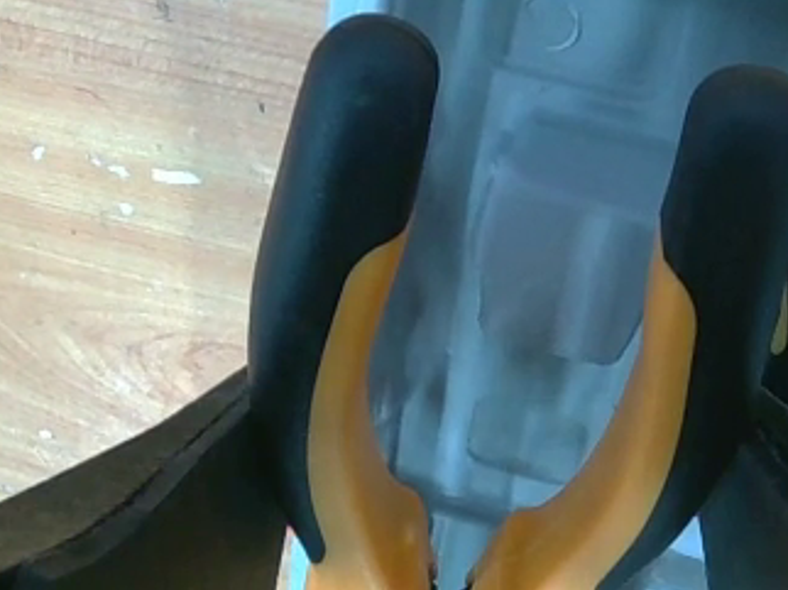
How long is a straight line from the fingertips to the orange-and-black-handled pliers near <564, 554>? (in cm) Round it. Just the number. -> 3
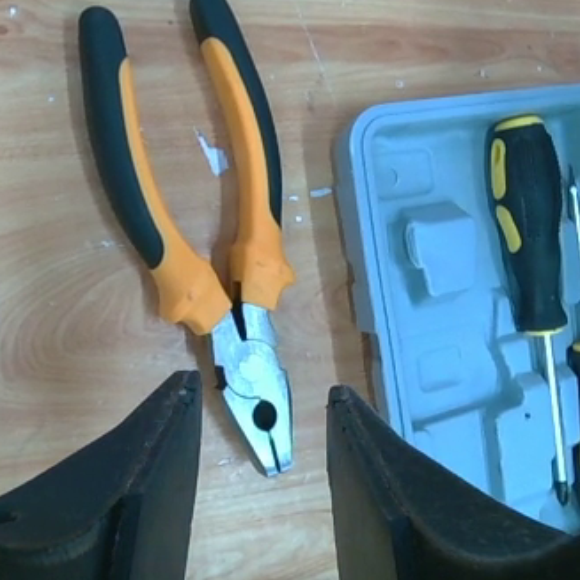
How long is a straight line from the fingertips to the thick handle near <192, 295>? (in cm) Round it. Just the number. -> 8
